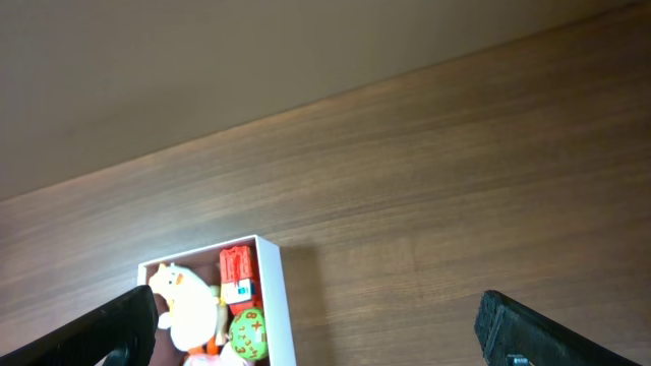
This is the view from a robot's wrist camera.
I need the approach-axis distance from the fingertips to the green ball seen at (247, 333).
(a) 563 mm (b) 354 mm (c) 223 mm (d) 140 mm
c
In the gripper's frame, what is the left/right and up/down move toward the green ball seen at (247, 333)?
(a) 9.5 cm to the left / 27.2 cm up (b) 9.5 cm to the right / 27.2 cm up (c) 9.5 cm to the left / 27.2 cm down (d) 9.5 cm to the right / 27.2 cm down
c
